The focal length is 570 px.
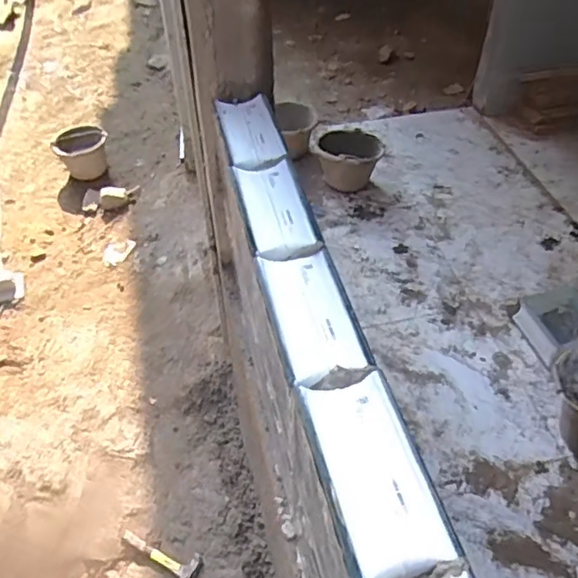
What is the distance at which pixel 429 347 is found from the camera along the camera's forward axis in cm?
164.5

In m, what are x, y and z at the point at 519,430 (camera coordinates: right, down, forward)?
(0.588, 0.360, 1.457)

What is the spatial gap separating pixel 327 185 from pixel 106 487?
1269 millimetres

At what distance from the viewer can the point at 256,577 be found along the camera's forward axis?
134.4 cm

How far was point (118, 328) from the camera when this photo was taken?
1.922 meters

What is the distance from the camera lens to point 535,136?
2396mm

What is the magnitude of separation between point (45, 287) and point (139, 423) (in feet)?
2.325

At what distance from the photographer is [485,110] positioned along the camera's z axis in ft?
8.196

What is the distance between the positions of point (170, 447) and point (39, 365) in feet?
1.781

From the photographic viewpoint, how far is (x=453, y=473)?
1380 millimetres

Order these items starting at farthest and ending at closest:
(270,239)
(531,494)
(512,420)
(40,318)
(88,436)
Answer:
(40,318) > (88,436) > (512,420) > (531,494) > (270,239)

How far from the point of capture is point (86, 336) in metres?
1.911

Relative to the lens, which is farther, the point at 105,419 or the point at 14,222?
the point at 14,222

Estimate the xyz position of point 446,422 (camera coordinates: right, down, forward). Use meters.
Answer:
(0.407, 0.345, 1.477)

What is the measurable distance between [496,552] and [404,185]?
136.0 centimetres

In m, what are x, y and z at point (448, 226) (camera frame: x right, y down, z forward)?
(0.566, -0.221, 2.025)

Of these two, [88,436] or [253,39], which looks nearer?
[253,39]

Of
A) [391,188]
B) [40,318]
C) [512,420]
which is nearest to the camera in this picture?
[512,420]

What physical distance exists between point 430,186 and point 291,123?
0.635 meters

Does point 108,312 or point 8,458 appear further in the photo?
point 108,312

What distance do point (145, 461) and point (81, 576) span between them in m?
0.313

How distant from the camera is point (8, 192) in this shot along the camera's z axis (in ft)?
8.059

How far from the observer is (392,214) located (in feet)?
6.796
